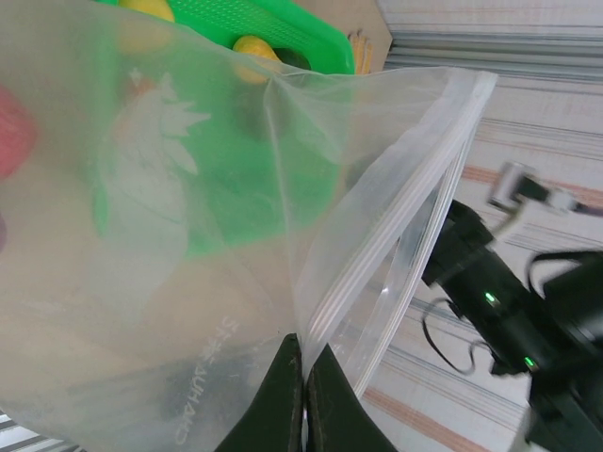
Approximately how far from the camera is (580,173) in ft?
2.225

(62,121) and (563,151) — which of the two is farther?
(563,151)

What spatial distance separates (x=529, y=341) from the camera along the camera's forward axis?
299 millimetres

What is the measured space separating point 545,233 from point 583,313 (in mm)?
499

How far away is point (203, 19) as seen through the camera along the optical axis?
1.289 ft

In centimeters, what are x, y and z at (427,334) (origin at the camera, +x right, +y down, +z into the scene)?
(27.2, 23.3, 76.7)

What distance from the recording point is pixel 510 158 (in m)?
0.737

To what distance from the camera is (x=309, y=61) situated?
525mm

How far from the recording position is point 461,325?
739 mm

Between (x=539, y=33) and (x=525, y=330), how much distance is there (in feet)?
2.140

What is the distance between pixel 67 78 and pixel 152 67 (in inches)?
2.43

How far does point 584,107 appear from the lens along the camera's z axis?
68.7cm

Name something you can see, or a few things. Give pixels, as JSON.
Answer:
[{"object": "zip-top bag", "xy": [170, 235]}]

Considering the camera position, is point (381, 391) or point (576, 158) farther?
point (381, 391)

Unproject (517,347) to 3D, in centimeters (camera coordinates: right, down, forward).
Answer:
(18.3, 10.4, 30.3)

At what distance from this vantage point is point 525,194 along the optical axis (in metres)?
0.302

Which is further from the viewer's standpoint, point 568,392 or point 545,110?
point 545,110

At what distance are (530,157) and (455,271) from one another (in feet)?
1.832
